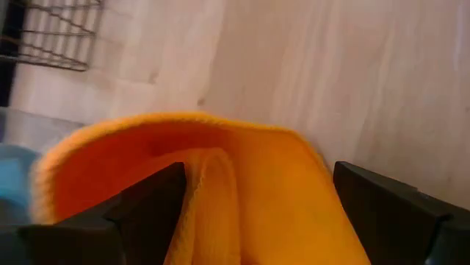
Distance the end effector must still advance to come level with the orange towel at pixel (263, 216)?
About 0.9 centimetres, forward only.
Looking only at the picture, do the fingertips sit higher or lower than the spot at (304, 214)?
The fingertips are higher in the picture.
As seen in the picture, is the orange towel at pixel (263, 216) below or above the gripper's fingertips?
In the picture, the orange towel at pixel (263, 216) is below the gripper's fingertips.
